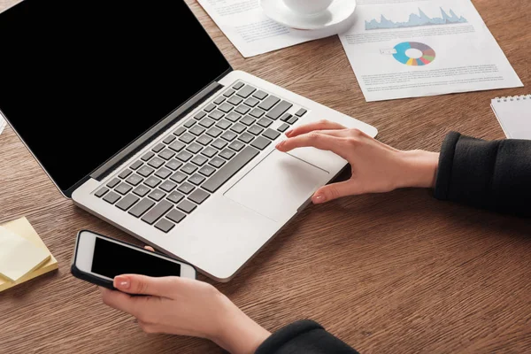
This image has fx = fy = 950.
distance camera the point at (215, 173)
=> approximately 109.0 cm
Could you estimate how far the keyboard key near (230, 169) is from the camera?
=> approximately 109.6 cm
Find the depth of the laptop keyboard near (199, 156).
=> approximately 111.2 cm
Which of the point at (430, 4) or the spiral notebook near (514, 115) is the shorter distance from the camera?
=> the spiral notebook near (514, 115)
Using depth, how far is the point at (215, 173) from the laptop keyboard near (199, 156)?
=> approximately 3.6 cm
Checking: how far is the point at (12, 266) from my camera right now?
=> approximately 100.0 cm
